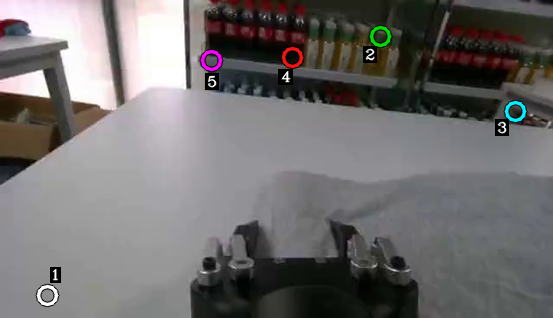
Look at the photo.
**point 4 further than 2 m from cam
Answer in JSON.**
{"estimate": false}

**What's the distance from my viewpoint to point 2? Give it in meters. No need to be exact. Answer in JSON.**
{"estimate_m": 1.2}

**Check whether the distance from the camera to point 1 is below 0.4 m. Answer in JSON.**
{"estimate": true}

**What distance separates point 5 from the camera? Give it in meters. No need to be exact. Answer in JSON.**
{"estimate_m": 1.2}

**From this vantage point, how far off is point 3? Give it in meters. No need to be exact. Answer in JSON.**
{"estimate_m": 1.2}

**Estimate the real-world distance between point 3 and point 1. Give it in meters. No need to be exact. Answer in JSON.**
{"estimate_m": 1.5}

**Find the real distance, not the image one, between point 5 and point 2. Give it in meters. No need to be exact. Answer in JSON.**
{"estimate_m": 0.7}

